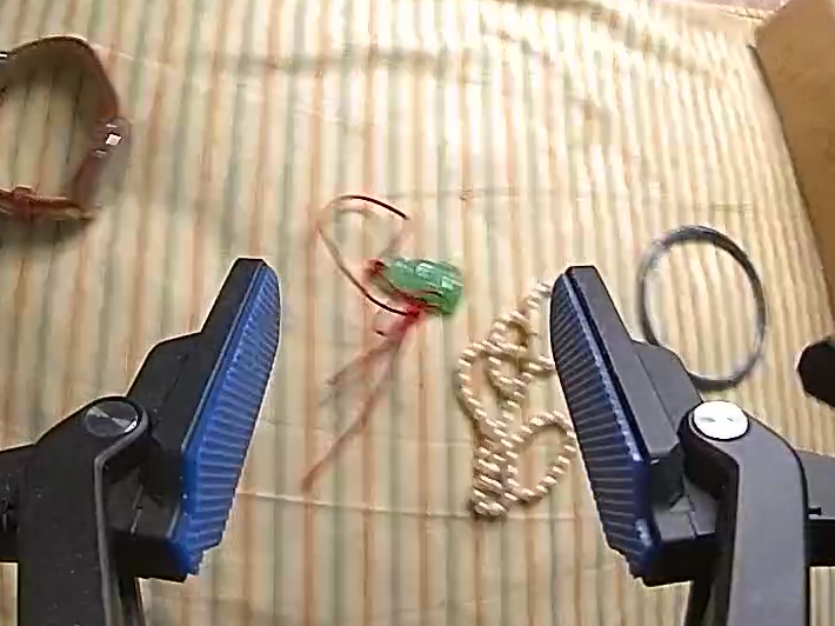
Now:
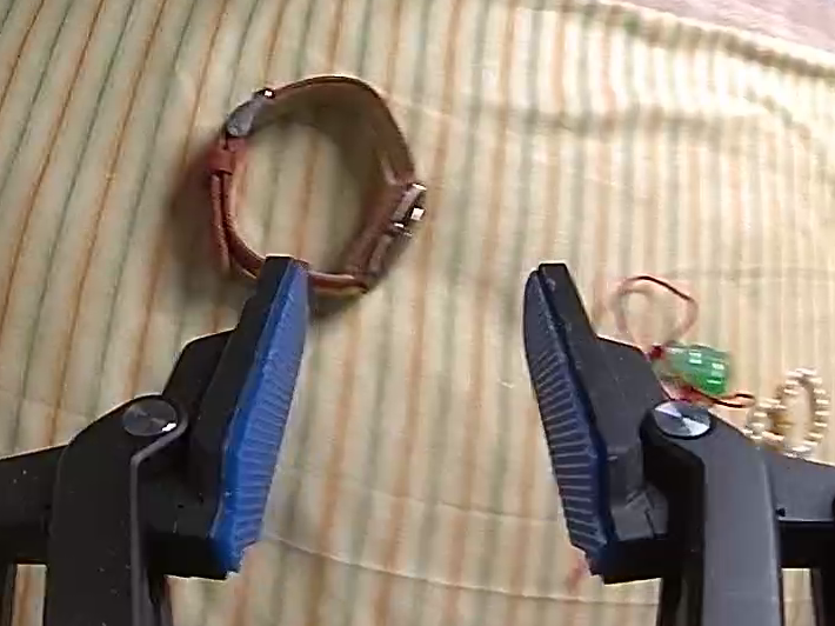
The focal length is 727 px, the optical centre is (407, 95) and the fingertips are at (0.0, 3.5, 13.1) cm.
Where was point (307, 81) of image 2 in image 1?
[33, 43]
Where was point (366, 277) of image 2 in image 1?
[79, 199]
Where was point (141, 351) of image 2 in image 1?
out of view
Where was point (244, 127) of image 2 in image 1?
out of view
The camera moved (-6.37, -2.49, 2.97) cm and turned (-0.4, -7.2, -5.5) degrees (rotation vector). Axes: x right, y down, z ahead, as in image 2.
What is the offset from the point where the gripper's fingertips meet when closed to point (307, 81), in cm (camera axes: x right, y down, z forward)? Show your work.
In image 1: (33, 43)
Lens distortion: too large to triangulate
Depth by eye ≈ 19.6 cm
Right of the camera = (x - centre x) · depth / focal length = (307 - 407) · 19.6 / 727 = -2.7 cm
Down from the camera = (y - centre y) · depth / focal length = (81 - 95) · 19.6 / 727 = -0.4 cm
Offset = (right, down, depth) - fingertips = (-2.7, -0.4, 19.6) - (0.0, 3.5, 13.1) = (-2.7, -3.9, 6.5) cm
Is that point where the fingertips would close? no
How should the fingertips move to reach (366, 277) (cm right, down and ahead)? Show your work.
In image 1: (79, 199)
Lens distortion: too large to triangulate
Depth by eye ≈ 17.9 cm
Right of the camera = (x - centre x) · depth / focal length = (366 - 407) · 17.9 / 727 = -1.0 cm
Down from the camera = (y - centre y) · depth / focal length = (277 - 95) · 17.9 / 727 = 4.5 cm
Offset = (right, down, depth) - fingertips = (-1.0, 4.5, 17.9) - (0.0, 3.5, 13.1) = (-1.0, 1.0, 4.8) cm
Is that point where the fingertips would close? no
